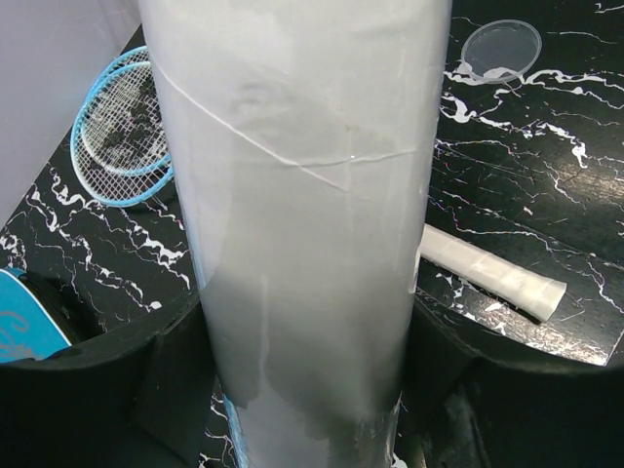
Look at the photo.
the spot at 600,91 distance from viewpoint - 31.2 centimeters
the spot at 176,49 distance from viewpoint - 6.5 centimeters
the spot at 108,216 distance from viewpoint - 48.5 centimeters
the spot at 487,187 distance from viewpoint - 32.2 centimeters
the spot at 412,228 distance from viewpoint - 8.6 centimeters
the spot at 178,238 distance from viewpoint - 43.1 centimeters
